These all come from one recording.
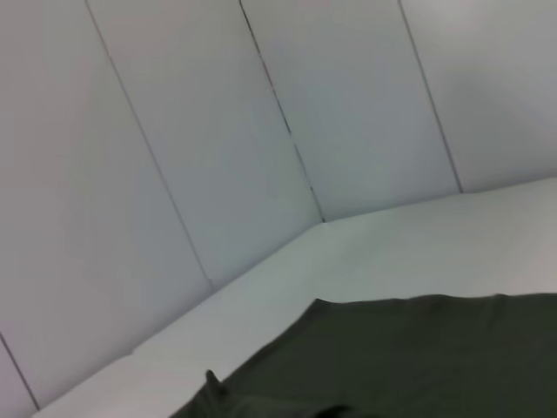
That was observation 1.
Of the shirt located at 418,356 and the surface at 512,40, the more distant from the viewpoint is the surface at 512,40.
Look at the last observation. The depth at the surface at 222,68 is 46.6 inches.
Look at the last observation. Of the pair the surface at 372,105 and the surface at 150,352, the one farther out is the surface at 372,105.
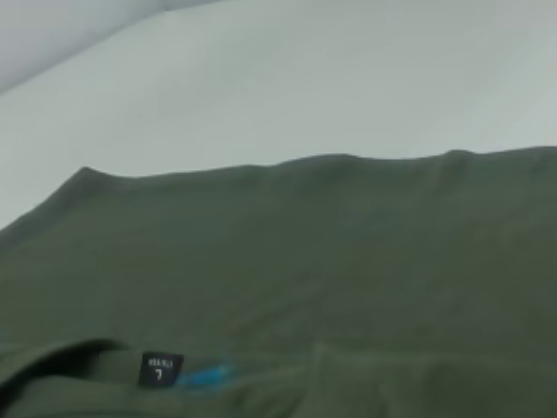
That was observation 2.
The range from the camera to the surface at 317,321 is 18.1 inches.
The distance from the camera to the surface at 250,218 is 23.2 inches.
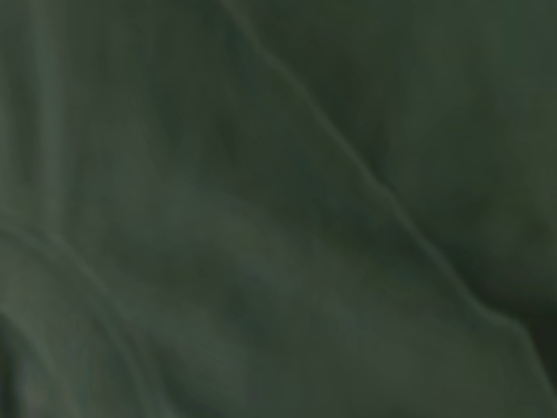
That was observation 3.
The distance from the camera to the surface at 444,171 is 10.5 inches.
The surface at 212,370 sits 11.8 inches from the camera.
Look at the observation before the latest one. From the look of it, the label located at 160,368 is 17.9 inches from the camera.
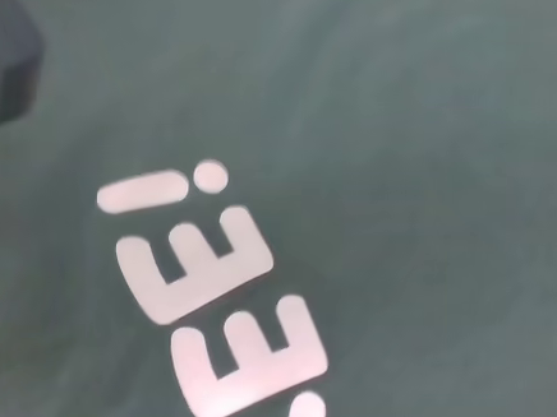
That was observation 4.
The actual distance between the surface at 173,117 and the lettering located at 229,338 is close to 3.8 inches.
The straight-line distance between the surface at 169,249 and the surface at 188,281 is 0.6 inches.
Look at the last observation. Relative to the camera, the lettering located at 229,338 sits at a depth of 11.0 inches.
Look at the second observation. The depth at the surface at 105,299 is 21.4 inches.
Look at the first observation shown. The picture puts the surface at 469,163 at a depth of 39.6 inches.
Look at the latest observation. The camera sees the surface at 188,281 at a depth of 11.3 inches.
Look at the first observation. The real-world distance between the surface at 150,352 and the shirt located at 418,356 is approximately 20.2 inches.
